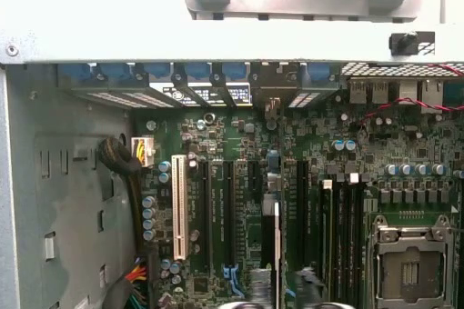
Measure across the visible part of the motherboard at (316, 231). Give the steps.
Real size ≈ 26.3 cm
Endpoints: (159, 252), (463, 212)
Size in the image = √((463 − 159)² + (252 − 212)²) = 307 px
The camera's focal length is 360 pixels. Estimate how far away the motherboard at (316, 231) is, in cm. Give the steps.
Distance from the camera = focal length × real size / size in the image = 360 × 26.3 / 307 = 30.8 cm
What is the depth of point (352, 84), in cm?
28.3
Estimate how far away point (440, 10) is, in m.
0.317
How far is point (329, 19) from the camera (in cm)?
31.6
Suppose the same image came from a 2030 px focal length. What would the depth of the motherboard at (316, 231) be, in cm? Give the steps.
Distance from the camera = focal length × real size / size in the image = 2030 × 26.3 / 307 = 173.9 cm
